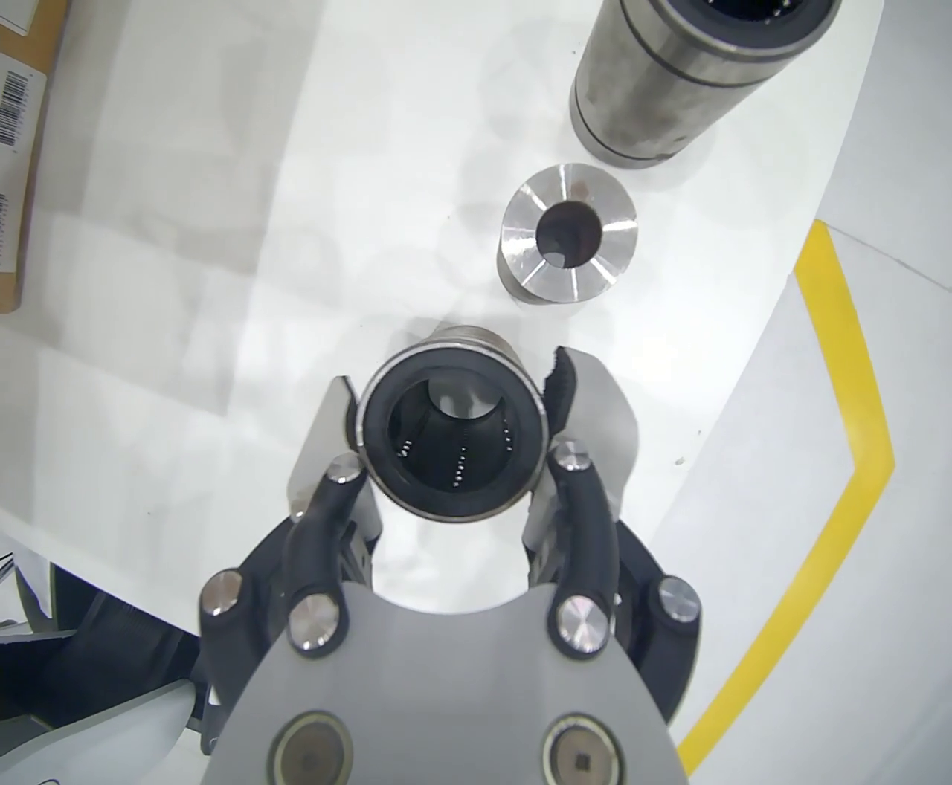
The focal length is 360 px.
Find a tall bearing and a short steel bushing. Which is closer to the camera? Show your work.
Tall bearing: at (686, 76), depth ≈ 7.8 cm
Short steel bushing: at (568, 233), depth ≈ 10.2 cm
Compare the depths: 7.8 < 10.2
Answer: tall bearing
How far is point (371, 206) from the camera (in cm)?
14.7
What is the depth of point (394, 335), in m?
0.16
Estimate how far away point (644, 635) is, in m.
0.06
